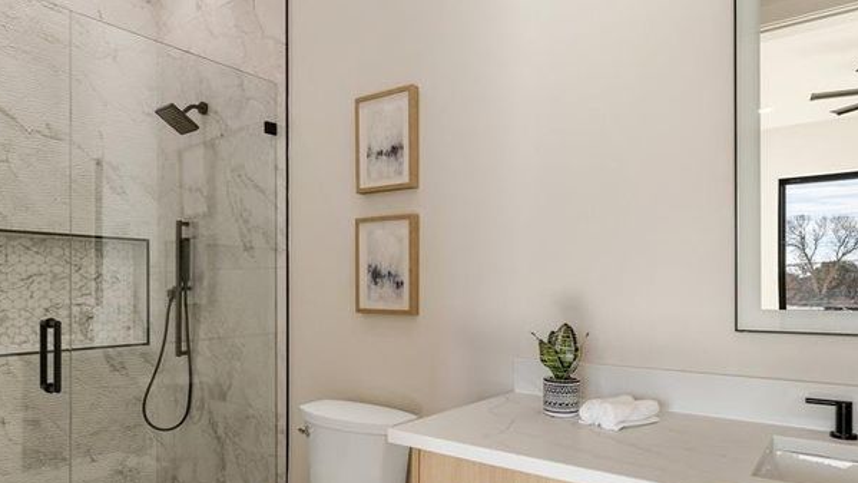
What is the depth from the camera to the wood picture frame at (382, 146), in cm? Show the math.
Edge pixels: (386, 90), (389, 192)
Physical size across the line of sight ≈ 35.4 cm
Size in the image = √((389 - 386)² + (192 - 90)²) = 102 px
Focal length ≈ 560 px
Depth = focal length × physical size / size in the image = 560 × 35.4 / 102 = 194.4 cm
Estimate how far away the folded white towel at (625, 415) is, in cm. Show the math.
Edge pixels: (578, 418), (661, 408)
Physical size across the line of sight ≈ 19.0 cm
Size in the image = √((661 - 578)² + (418 - 408)²) = 84 px
Depth = focal length × physical size / size in the image = 560 × 19.0 / 84 = 126.7 cm
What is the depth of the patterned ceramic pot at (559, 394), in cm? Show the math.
Edge pixels: (561, 378), (561, 417)
Physical size across the line of sight ≈ 9.5 cm
Size in the image = 417 - 378 = 39 px
Depth = focal length × physical size / size in the image = 560 × 9.5 / 39 = 136.4 cm
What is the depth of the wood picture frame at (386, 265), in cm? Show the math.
Edge pixels: (386, 215), (386, 315)
Physical size across the line of sight ≈ 34.8 cm
Size in the image = 315 - 215 = 100 px
Depth = focal length × physical size / size in the image = 560 × 34.8 / 100 = 194.9 cm
